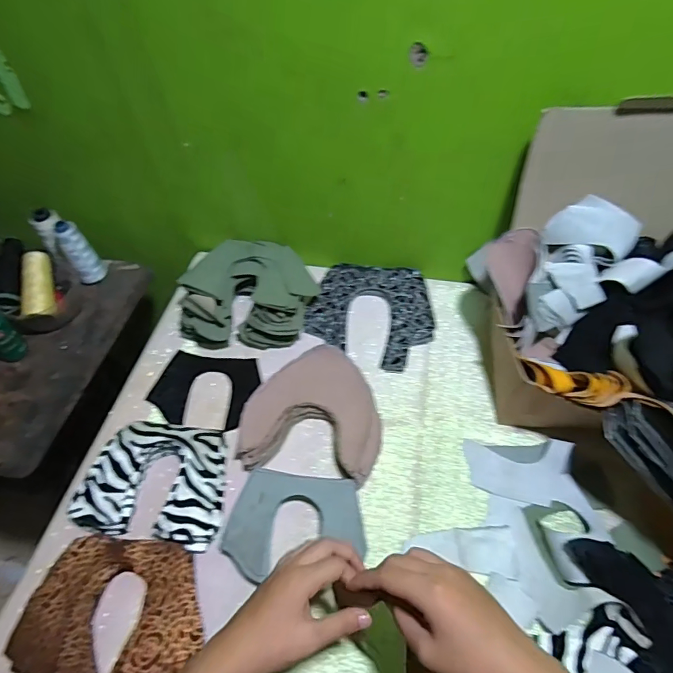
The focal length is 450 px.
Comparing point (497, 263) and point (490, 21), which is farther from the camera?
point (497, 263)

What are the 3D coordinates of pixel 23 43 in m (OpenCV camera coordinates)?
(-0.403, -0.378, 0.577)

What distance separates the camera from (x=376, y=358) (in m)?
0.652

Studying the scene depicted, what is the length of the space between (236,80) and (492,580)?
2.142ft

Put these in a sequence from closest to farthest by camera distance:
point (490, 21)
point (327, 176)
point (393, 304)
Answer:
1. point (490, 21)
2. point (327, 176)
3. point (393, 304)

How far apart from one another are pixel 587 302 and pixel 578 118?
20.6 centimetres

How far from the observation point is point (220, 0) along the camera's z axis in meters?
0.488

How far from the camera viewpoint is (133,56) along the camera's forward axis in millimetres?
560

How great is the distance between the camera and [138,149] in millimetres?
662

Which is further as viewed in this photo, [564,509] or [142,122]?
[142,122]

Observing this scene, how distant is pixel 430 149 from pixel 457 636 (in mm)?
521

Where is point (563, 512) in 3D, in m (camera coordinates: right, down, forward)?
(0.264, 0.204, 0.519)

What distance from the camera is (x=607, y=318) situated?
21.15 inches

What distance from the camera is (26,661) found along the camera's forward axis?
0.441 metres

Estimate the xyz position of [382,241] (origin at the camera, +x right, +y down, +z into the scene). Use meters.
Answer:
(0.072, -0.148, 0.695)

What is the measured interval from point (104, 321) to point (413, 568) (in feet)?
2.020

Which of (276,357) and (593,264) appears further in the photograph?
(276,357)

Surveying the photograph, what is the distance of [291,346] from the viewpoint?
0.678 metres

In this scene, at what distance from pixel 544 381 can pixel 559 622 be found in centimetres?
24.0

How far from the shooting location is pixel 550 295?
522 mm

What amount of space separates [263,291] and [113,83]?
33.7 centimetres

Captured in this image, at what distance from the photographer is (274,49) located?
19.97 inches

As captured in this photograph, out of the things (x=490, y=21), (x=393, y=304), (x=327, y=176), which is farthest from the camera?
(x=393, y=304)
